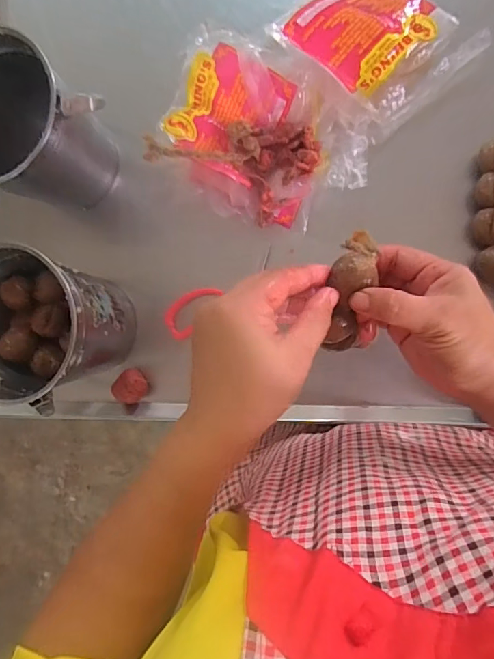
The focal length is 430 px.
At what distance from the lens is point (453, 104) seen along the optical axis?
0.417 metres

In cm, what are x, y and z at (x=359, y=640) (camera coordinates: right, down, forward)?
(4.6, 12.8, 17.6)

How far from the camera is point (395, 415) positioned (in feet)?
1.418

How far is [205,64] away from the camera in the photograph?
0.421m

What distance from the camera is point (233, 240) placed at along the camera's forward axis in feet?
1.554

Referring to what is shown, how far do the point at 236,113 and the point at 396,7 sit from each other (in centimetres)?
17.6

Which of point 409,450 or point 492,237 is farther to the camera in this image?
point 492,237

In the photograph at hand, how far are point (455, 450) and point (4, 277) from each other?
42.8 cm

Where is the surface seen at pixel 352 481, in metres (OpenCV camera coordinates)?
(0.067, 0.096, 0.273)

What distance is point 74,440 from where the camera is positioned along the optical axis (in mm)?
1384

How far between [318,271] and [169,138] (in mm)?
257

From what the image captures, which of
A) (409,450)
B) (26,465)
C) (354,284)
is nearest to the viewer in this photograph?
(354,284)

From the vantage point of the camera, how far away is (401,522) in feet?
0.766

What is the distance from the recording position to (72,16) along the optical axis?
0.501m

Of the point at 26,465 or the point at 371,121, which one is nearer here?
the point at 371,121

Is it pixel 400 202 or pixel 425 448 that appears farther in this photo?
pixel 400 202

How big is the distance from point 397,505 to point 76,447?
1336mm

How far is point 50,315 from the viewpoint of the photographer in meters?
0.417

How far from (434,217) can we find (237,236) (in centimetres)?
20.2

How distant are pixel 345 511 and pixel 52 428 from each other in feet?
4.334

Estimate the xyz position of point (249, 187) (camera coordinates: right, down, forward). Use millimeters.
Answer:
(2, -143, 431)

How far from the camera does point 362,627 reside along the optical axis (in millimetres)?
179

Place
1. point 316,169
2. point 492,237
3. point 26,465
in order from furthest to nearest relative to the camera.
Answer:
1. point 26,465
2. point 316,169
3. point 492,237
